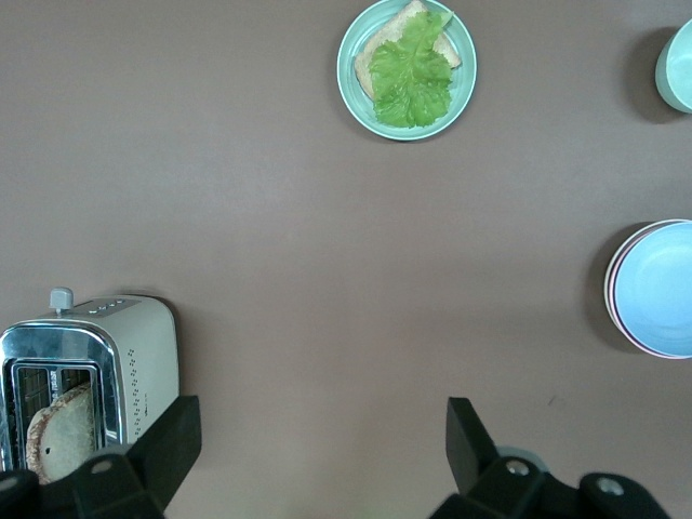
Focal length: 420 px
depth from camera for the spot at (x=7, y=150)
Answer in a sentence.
Measured from the camera, the spot at (x=7, y=150) is 63.6 cm away.
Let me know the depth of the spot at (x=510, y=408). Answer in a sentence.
Measured from the camera, the spot at (x=510, y=408) is 67.4 cm away.
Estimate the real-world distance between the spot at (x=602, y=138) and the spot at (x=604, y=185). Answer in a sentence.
Taking depth into account, the spot at (x=602, y=138) and the spot at (x=604, y=185) are 6.9 cm apart.
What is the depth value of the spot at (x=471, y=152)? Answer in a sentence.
The camera depth at the spot at (x=471, y=152) is 62.8 cm.
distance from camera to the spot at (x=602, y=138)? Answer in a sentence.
The spot at (x=602, y=138) appears at a camera distance of 62.2 cm.
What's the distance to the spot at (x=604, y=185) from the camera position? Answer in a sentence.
From the lens, the spot at (x=604, y=185) is about 63.0 cm away.
